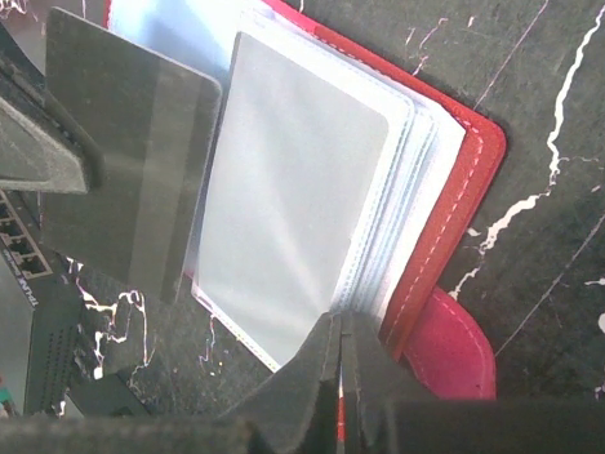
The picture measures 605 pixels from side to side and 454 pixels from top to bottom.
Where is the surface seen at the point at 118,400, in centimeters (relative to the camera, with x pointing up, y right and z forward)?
(-8.3, -8.7, 27.1)

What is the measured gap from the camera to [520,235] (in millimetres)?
116

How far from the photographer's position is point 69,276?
0.993 feet

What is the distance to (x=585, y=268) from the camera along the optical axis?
0.11 metres

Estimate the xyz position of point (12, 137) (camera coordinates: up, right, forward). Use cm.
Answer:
(2.7, -8.7, 17.6)

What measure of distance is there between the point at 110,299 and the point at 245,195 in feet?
0.47

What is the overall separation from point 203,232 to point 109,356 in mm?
145

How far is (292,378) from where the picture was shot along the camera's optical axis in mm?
95

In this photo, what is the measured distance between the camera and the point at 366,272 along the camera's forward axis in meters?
0.14

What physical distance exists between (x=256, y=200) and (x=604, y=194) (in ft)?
0.29

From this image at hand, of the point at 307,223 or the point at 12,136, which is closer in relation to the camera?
the point at 307,223

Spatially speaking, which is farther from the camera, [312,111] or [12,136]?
[12,136]

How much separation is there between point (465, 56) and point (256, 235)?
0.248ft

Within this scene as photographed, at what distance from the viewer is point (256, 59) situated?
0.483 ft

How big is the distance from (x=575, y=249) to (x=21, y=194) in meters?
0.31

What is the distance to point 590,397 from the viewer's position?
0.11 metres

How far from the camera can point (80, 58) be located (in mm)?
166

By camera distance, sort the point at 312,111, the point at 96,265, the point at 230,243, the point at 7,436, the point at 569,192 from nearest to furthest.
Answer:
the point at 7,436
the point at 569,192
the point at 312,111
the point at 230,243
the point at 96,265

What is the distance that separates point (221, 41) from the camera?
16.1cm

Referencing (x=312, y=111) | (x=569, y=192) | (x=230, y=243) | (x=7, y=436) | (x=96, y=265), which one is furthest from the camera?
(x=96, y=265)

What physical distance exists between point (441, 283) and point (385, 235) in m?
0.02

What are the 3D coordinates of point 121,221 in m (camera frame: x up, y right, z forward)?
(0.002, -0.058, 0.188)

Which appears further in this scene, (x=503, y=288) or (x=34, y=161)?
(x=34, y=161)
